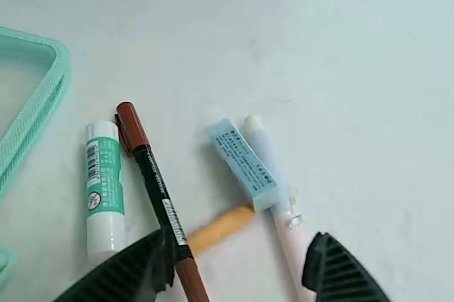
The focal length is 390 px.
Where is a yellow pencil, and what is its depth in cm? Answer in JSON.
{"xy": [222, 226], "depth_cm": 19.5}
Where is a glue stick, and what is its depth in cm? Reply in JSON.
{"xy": [103, 189], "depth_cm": 19.5}
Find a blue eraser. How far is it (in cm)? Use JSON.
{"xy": [243, 163], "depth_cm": 19.9}
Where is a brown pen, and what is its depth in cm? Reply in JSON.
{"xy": [162, 202], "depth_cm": 19.4}
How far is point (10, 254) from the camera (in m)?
0.20
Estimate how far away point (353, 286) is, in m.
0.10
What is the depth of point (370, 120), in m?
0.24
